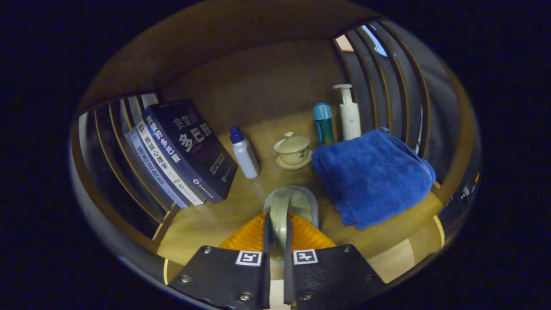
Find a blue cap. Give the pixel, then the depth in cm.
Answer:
(236,136), 27.5 cm

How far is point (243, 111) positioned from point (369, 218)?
1.149ft

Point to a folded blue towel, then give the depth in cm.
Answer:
[370,176], 15.0 cm

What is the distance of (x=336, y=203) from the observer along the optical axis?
16.4 cm

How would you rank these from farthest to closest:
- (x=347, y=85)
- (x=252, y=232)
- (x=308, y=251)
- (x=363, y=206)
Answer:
(x=347, y=85), (x=363, y=206), (x=252, y=232), (x=308, y=251)

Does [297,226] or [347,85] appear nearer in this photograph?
[297,226]

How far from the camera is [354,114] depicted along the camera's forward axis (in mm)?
258

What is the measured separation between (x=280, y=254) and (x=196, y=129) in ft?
1.033

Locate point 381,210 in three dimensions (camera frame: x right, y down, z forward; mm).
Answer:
(117, 65, 119)

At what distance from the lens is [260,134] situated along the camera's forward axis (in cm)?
35.8

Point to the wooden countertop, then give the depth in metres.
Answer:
(240, 203), 0.250 metres

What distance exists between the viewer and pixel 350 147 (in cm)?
21.3

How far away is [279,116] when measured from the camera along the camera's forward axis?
0.336 meters

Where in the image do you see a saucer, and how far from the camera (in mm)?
[293, 167], 291 mm

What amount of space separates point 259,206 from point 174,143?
0.199 metres

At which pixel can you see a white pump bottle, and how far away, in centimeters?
(350, 112), 25.8 centimeters

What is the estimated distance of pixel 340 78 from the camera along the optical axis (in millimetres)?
282

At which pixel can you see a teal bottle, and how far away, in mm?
[324,123], 261 mm

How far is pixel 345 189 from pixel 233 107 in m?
0.315

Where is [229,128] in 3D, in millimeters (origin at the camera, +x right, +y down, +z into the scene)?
(-128, -98, 343)

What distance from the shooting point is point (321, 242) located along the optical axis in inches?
3.18

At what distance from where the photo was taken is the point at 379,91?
8.01 inches

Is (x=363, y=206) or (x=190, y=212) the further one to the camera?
(x=190, y=212)
